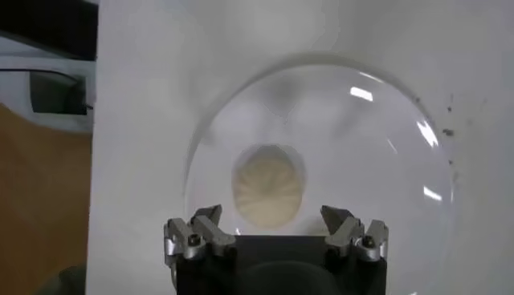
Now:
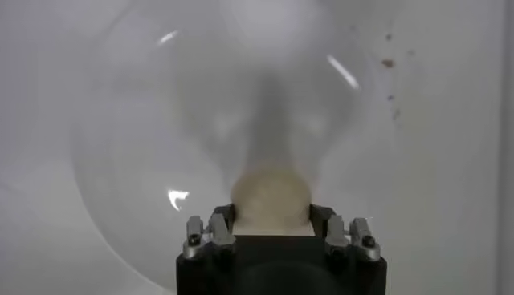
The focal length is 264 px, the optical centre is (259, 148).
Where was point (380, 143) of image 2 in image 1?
[442, 204]
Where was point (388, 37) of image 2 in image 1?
[449, 109]
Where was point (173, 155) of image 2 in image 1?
[263, 207]
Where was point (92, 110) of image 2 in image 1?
[203, 170]
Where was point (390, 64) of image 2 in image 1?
[450, 133]
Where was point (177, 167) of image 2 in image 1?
[265, 218]
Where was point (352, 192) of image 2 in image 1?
[415, 246]
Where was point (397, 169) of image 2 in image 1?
[455, 226]
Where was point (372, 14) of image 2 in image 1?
[435, 89]
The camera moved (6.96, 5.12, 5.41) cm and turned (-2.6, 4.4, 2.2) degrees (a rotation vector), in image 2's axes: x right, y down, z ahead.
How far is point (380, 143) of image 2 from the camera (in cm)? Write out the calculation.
In image 1: (442, 204)
Lens distortion: small
With the camera's turn undone = (442, 204) rotated by (2.6, -4.4, -2.2) degrees = (414, 183)
Disparity in y = 183 - 143 = 40 px
Pixels from centre = 183 - 148 = 35 px
Depth = (focal length * move down - pixels from centre * move ahead) / disparity = (264 * 5.12 - 35 * 5.41) / 40 = (1351.68 - 189.35) / 40 = 1162.33 / 40 = 29.1 cm
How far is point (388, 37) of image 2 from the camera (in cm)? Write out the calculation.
In image 1: (449, 109)
Lens distortion: small
With the camera's turn undone = (449, 109) rotated by (2.6, -4.4, -2.2) degrees = (419, 92)
Disparity in y = 92 - 37 = 55 px
Pixels from centre = 92 - 148 = -56 px
Depth = (focal length * move down - pixels from centre * move ahead) / disparity = (264 * 5.12 - (-56) * 5.41) / 55 = (1351.68 - (-302.96)) / 55 = 1654.64 / 55 = 30.1 cm
